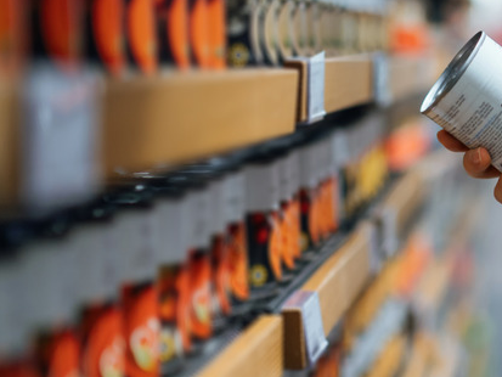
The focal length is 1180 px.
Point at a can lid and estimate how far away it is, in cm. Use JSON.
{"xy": [452, 72], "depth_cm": 80.5}
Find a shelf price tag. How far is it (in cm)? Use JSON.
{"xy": [60, 139], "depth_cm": 55.0}
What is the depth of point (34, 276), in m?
0.609
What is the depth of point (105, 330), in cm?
67.3
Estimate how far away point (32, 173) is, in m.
0.542
